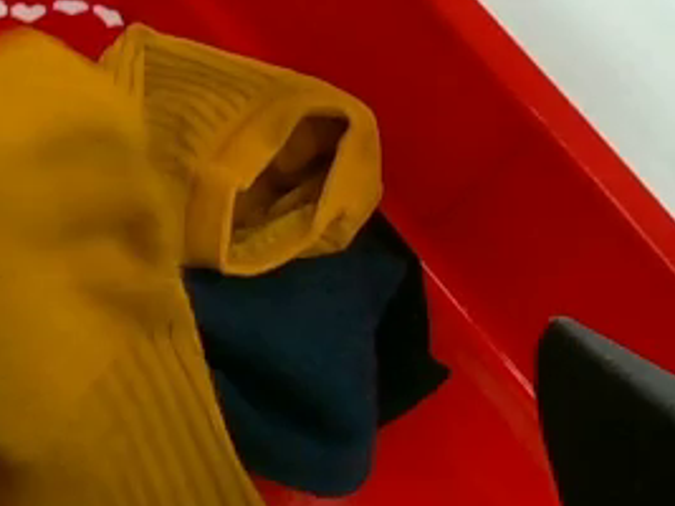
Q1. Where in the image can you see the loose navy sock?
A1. <307, 345>

